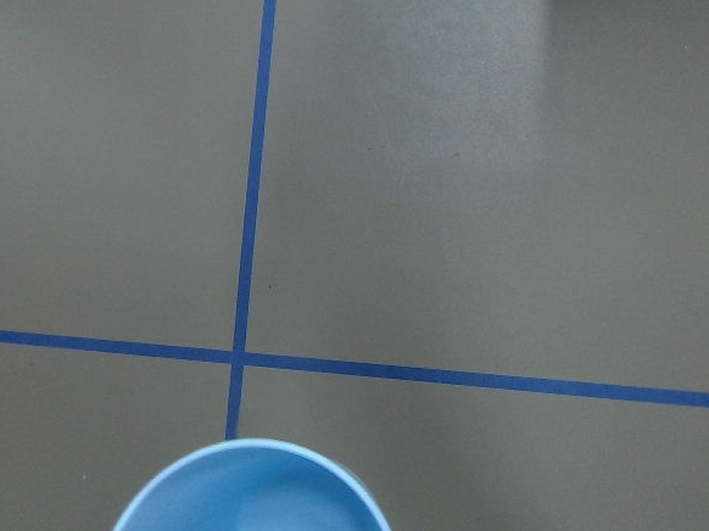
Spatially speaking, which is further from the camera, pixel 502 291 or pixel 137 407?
pixel 137 407

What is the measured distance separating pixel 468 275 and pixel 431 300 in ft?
0.10

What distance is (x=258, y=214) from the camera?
1.437 ft

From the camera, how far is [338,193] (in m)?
0.43

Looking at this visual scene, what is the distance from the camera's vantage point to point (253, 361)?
433 mm

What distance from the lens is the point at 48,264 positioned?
0.46 meters

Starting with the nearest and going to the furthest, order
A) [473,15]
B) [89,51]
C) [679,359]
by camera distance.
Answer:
1. [679,359]
2. [473,15]
3. [89,51]

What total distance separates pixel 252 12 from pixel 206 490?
0.37 m

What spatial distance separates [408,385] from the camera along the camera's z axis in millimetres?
416

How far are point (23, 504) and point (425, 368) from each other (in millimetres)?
345

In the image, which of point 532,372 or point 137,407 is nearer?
point 532,372

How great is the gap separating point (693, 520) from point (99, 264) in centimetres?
47.8

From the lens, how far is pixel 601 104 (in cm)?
40.7

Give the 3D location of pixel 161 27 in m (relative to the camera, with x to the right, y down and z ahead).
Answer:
(-0.158, -0.195, 0.456)

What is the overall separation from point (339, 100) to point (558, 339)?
24.1cm

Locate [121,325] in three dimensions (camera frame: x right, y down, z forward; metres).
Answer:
(-0.187, 0.048, 0.448)

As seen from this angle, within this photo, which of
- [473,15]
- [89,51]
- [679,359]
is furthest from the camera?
[89,51]

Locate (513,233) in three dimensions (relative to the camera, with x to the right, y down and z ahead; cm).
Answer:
(11.6, -2.4, 41.1)

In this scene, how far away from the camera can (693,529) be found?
386 mm

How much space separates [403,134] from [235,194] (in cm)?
13.9

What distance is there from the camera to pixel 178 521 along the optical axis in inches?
7.93

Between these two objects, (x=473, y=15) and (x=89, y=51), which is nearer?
(x=473, y=15)

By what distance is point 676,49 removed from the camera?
402 mm
